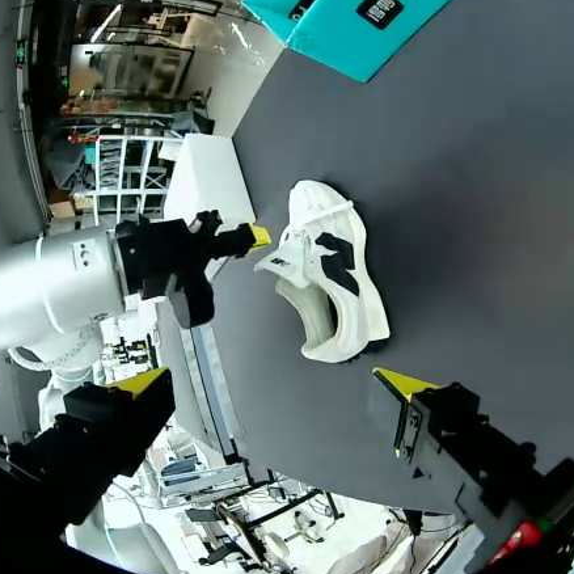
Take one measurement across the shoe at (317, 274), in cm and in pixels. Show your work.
Physical size ≈ 13.9 cm
Opposite edges: (281, 294), (365, 248)
Size in the image = √((365 − 281)² + (294 − 248)²) = 96 px
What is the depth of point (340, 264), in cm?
36.5
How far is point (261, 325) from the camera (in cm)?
67.4
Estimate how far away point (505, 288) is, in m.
0.221
